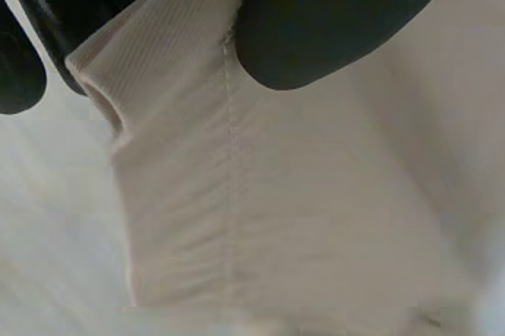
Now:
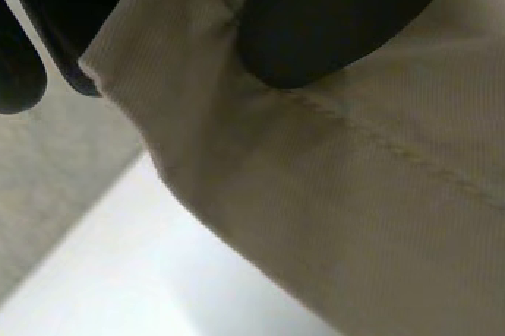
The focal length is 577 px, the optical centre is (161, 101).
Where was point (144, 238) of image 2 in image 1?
out of view
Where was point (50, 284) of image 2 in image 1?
out of view
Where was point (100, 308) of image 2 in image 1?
out of view
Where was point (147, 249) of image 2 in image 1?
out of view
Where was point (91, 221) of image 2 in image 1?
out of view
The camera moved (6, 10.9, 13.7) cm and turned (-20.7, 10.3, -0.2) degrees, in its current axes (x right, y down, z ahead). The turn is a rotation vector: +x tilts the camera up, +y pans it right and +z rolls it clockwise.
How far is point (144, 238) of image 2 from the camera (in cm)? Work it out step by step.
Same point in image 1: out of view, so can't triangulate
Depth by eye ≈ 41.9 cm
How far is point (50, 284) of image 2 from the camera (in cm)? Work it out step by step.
Same point in image 1: out of view, so can't triangulate
Depth by eye ≈ 48.9 cm
